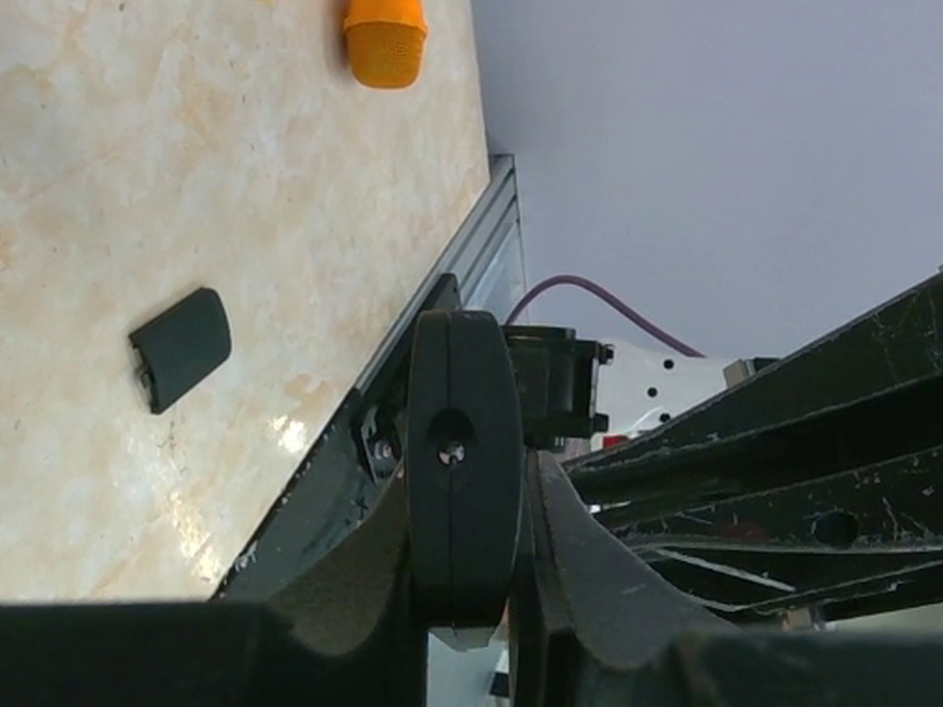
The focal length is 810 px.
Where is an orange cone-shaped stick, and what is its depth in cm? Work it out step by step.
Position in the image: (384, 25)
Opposite edges: (352, 0), (420, 0)
Span in the image = 420 − 352 = 68 px
Real span ≈ 3.9 cm
Distance = focal length × real span ÷ span in the image = 810 × 3.9 ÷ 68 = 46.5 cm
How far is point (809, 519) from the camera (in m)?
0.176
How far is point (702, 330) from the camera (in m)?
0.890
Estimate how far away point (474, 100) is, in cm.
72.3
